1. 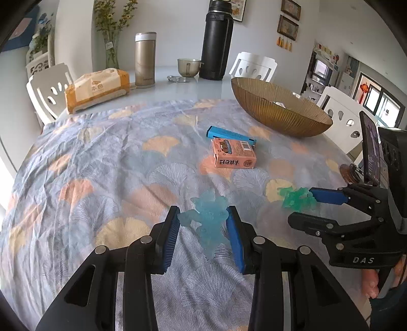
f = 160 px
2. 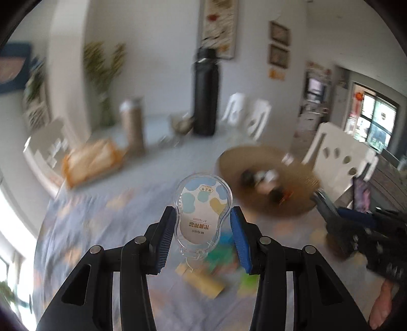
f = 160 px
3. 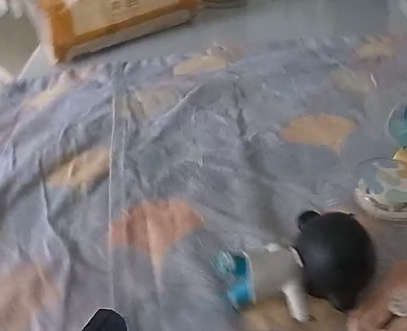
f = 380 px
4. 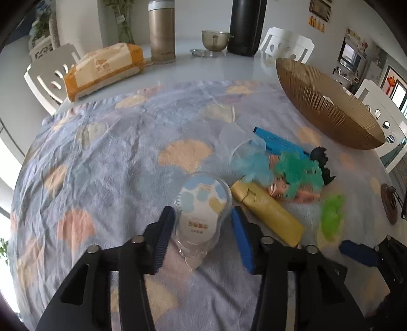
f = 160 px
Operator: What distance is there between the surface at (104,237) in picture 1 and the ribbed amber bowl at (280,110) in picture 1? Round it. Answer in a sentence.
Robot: The surface at (104,237) in picture 1 and the ribbed amber bowl at (280,110) in picture 1 sit about 29 centimetres from each other.
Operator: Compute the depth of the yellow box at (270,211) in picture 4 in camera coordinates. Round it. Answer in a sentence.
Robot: The distance between the camera and the yellow box at (270,211) in picture 4 comes out to 12 centimetres.
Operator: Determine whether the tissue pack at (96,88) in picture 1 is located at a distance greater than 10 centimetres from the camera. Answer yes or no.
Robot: yes
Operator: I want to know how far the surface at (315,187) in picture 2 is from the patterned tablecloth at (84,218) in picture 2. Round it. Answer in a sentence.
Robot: A string stretched from the surface at (315,187) in picture 2 to the patterned tablecloth at (84,218) in picture 2 would measure 54 centimetres.
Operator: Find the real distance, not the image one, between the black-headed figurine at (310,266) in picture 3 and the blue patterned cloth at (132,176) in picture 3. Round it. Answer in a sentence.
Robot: The distance of the black-headed figurine at (310,266) in picture 3 from the blue patterned cloth at (132,176) in picture 3 is about 13 centimetres.
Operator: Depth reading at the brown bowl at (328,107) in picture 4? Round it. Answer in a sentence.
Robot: The camera depth at the brown bowl at (328,107) in picture 4 is 13 centimetres.
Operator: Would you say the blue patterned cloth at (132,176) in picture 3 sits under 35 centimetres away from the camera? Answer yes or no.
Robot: yes
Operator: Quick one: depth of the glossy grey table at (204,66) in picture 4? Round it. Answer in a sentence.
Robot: The depth of the glossy grey table at (204,66) in picture 4 is 33 centimetres.
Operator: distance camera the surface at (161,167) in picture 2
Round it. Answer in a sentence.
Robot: The distance between the lens and the surface at (161,167) in picture 2 is 45 centimetres.
